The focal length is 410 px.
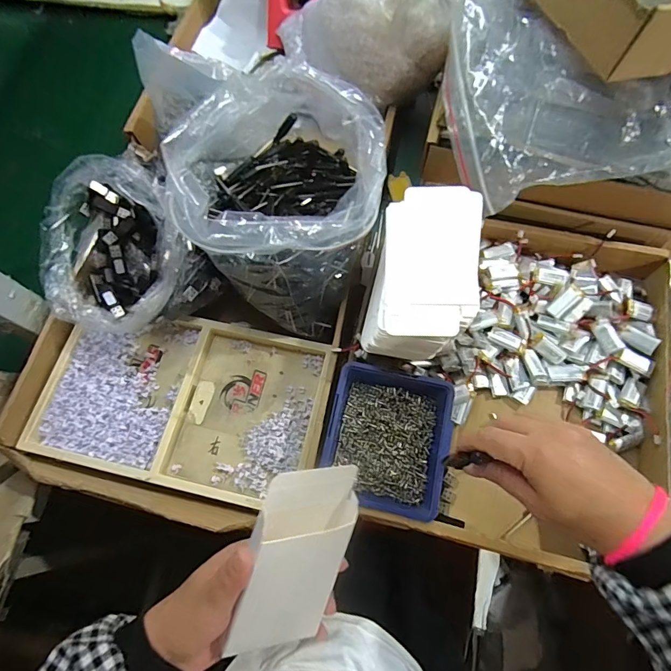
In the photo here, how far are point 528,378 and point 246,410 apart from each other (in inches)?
13.12

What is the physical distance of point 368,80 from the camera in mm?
543

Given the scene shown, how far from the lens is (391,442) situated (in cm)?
44.7

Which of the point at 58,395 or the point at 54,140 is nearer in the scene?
the point at 58,395

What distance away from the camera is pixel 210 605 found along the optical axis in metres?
0.25

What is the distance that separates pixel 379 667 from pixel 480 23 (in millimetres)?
618

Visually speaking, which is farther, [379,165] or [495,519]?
[495,519]

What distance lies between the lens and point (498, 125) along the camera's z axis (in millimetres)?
422

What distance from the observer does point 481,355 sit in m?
0.47

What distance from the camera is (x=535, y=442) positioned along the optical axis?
275mm

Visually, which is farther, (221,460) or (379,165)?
(221,460)

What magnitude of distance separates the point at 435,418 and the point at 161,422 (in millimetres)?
317

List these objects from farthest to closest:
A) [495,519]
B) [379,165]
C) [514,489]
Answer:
[495,519] > [379,165] > [514,489]

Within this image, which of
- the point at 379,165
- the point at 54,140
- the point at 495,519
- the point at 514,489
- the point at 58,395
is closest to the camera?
the point at 514,489

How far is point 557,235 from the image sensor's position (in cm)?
51.5

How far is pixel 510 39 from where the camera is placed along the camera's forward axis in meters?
0.43

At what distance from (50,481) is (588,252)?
0.67 meters

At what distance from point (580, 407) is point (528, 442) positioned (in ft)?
0.81

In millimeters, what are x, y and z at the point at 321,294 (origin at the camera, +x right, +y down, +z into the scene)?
(-16, -47, 463)

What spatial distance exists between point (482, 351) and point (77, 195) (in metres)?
0.51

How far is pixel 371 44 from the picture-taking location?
0.51m

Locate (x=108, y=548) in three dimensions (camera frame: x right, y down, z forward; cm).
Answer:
(-43.1, 40.4, 77.6)

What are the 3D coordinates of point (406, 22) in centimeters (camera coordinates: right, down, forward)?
(8.4, -36.9, 48.1)
